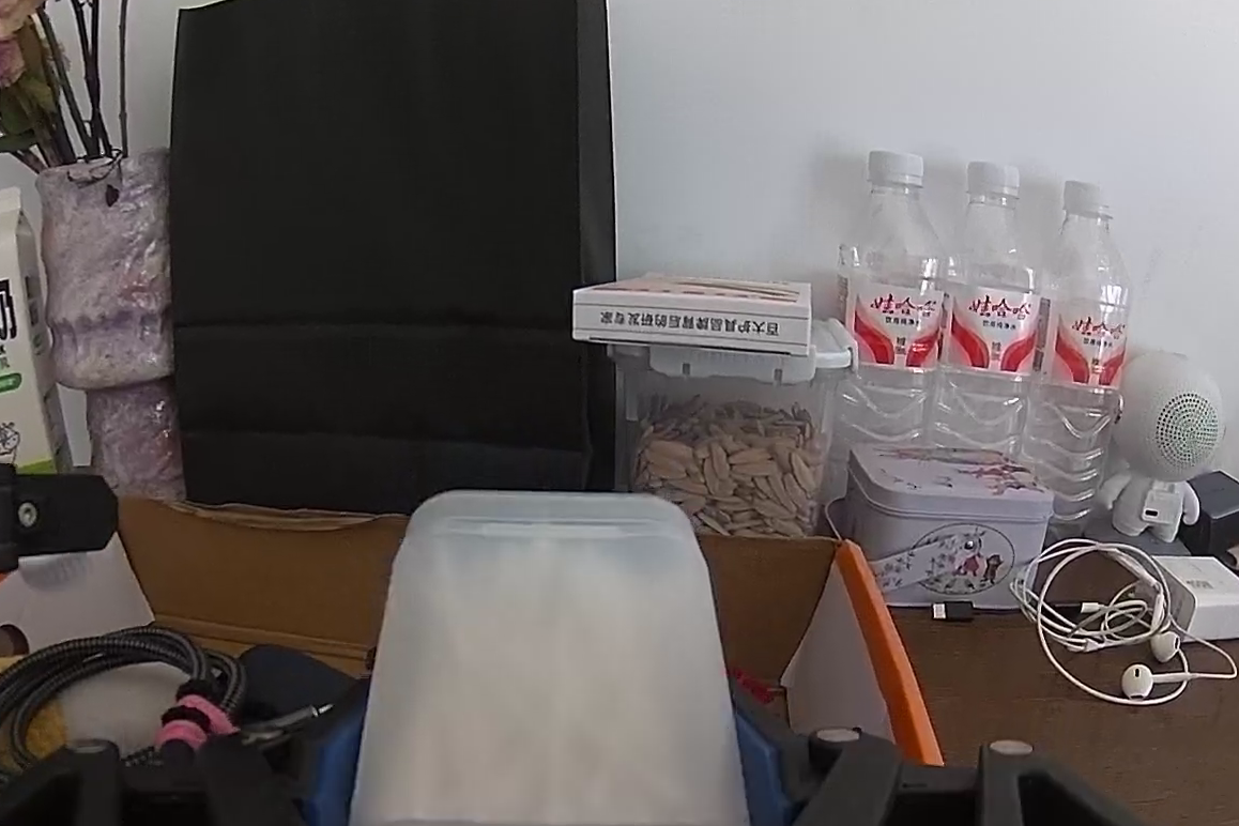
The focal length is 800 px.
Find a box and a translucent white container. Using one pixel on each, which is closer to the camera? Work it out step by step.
Box: pixel (950, 525), depth ≈ 35.3 cm
Translucent white container: pixel (551, 752), depth ≈ 10.5 cm
Compare the depths: 10.5 < 35.3
Closer to the camera: translucent white container
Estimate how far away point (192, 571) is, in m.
0.34
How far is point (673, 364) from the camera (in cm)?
35.8
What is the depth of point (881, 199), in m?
0.40
